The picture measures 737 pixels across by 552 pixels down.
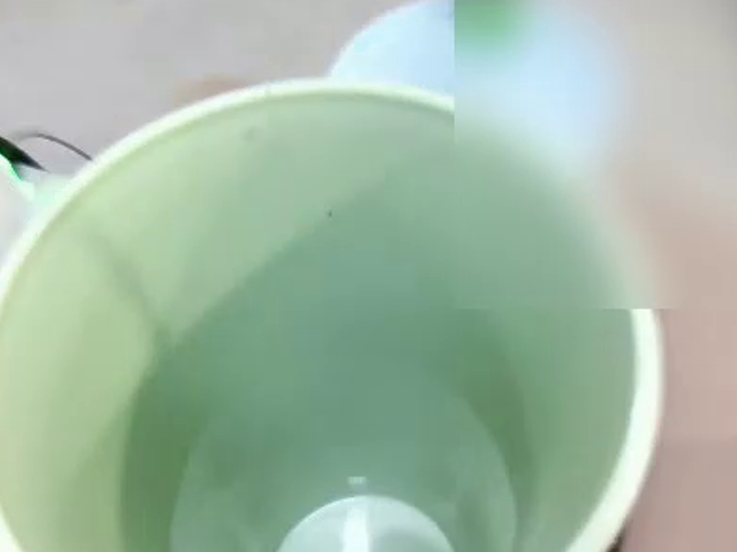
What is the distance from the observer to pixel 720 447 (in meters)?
0.447

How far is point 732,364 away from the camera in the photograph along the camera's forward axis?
48.2 centimetres

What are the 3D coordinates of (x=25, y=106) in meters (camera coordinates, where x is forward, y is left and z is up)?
(1.815, 1.010, 0.516)

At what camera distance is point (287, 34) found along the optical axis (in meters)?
1.980

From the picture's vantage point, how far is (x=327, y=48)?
6.387ft

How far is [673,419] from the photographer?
18.00 inches

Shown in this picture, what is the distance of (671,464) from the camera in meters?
0.440

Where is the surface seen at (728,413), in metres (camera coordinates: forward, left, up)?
(0.461, -0.273, -0.100)

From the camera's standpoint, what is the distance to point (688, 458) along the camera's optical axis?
44.2 cm

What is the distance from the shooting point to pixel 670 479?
434 millimetres

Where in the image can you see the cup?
[325,411]
